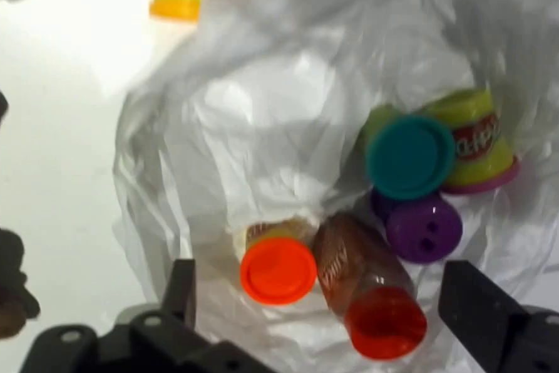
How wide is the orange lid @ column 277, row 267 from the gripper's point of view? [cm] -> 5 cm
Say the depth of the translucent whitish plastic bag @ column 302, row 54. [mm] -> 290 mm
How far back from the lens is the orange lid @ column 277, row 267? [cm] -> 30 cm
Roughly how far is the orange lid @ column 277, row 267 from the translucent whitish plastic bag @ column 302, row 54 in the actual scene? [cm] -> 14 cm
